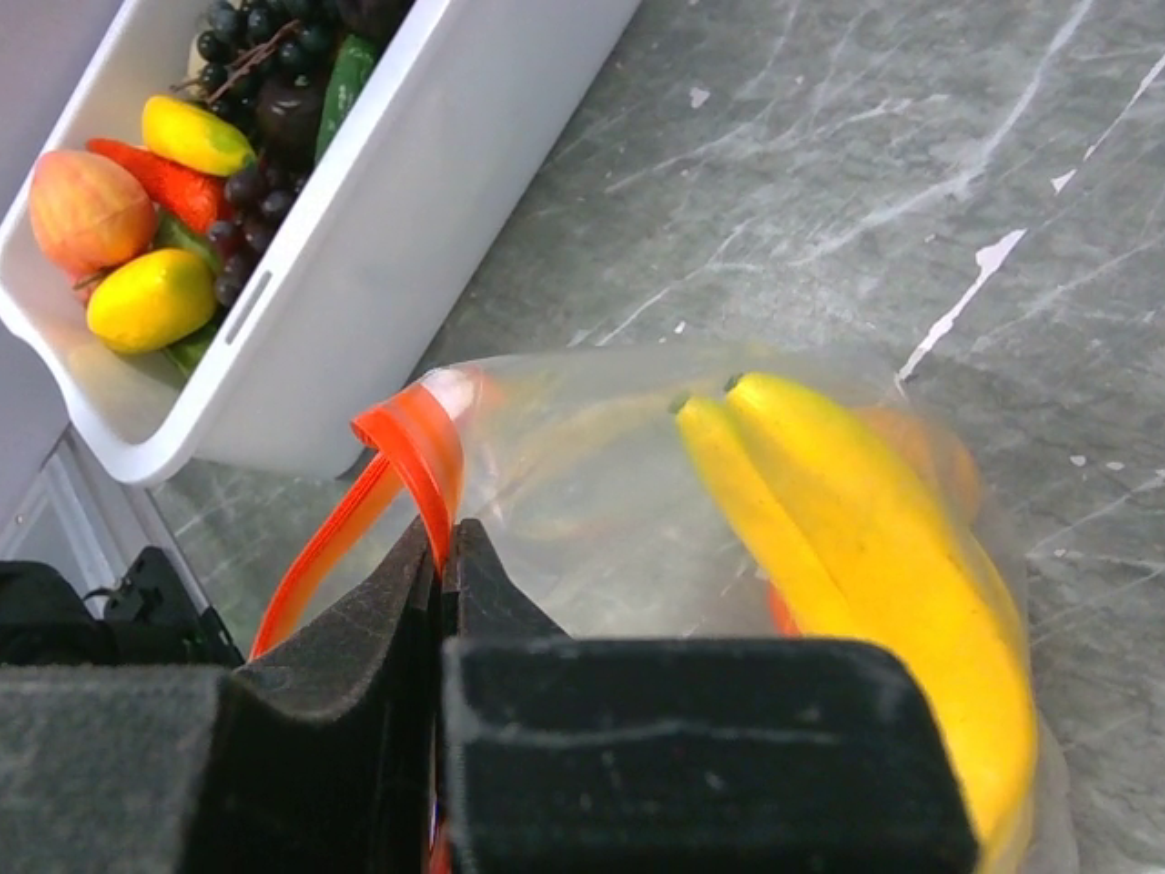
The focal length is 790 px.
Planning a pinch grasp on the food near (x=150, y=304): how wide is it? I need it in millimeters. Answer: roughly 54 millimeters
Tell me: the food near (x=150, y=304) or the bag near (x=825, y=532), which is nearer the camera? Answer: the bag
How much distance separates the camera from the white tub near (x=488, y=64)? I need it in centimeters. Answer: roughly 38.8 centimeters
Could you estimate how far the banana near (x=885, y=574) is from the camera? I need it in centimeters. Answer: roughly 23.2 centimeters
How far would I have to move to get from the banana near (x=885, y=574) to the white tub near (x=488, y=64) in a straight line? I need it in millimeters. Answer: roughly 296 millimeters
